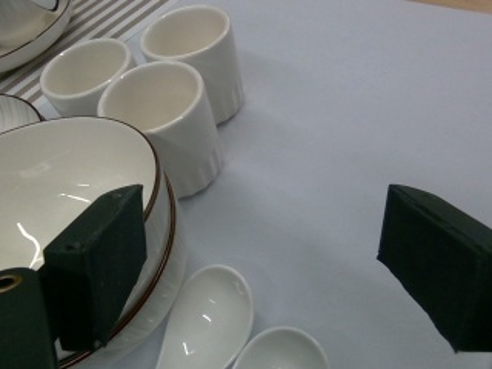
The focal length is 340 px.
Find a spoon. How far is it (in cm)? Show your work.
Position in the image: (283, 349)
Opposite edges: (245, 347), (322, 347)
Span in the image = 322 - 245 = 77 px
True span ≈ 3.6 cm
Distance from the camera = focal length · true span / span in the image = 340 · 3.6 / 77 = 15.9 cm
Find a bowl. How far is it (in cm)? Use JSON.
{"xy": [2, 196], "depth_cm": 16.9}
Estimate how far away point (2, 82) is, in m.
0.356
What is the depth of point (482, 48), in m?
0.263
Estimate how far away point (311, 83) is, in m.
0.275
